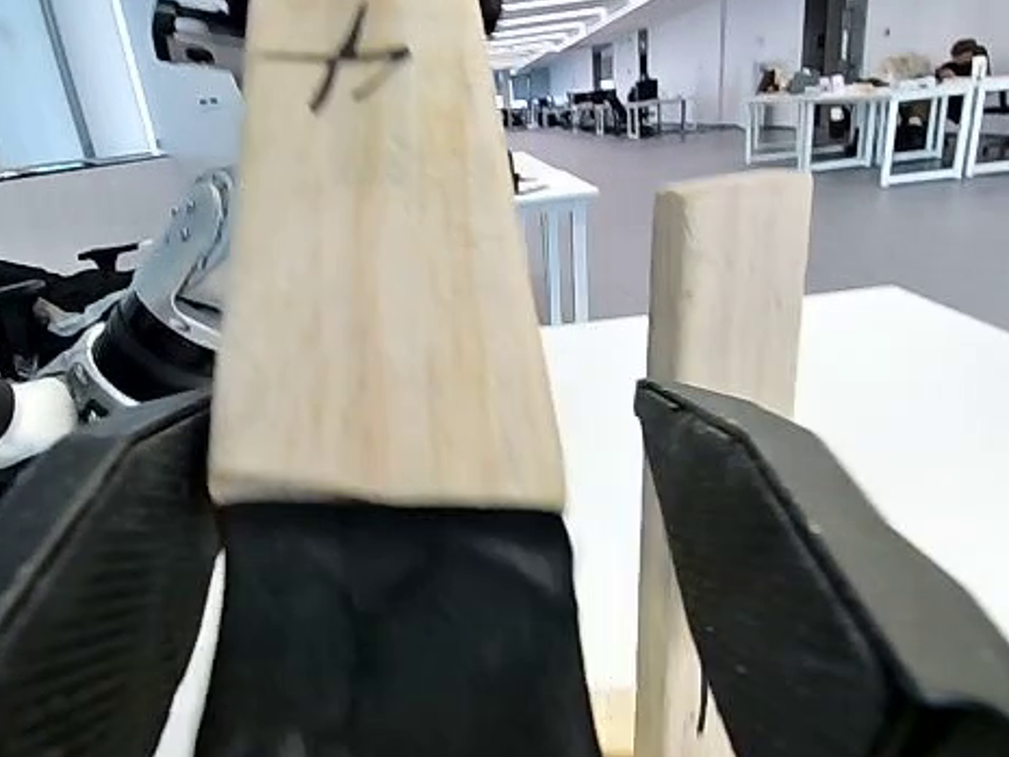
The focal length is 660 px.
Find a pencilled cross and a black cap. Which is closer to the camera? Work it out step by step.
Pencilled cross: pixel (354, 55), depth ≈ 10.7 cm
Black cap: pixel (380, 658), depth ≈ 7.7 cm
Comparison: 7.7 < 10.7
Answer: black cap
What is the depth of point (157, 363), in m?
0.294
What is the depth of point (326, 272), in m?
0.093
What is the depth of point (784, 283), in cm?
12.3
